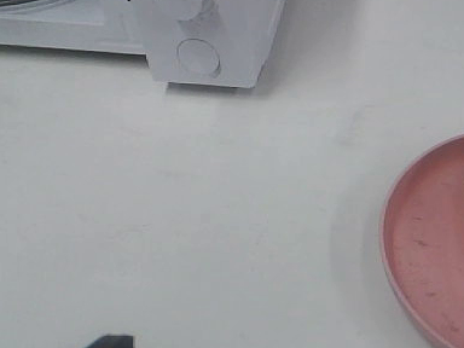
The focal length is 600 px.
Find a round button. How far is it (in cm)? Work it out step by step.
Position in the image: (198, 56)
Edges: (178, 53), (218, 60)
Span in the image = √((218 − 178)² + (60 − 53)²) = 41 px
Actual span ≈ 3.3 cm
Distance from the camera = focal length × actual span / span in the image = 600 × 3.3 / 41 = 48.3 cm
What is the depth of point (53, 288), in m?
0.42
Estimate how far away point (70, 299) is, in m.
0.41
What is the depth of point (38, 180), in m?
0.48
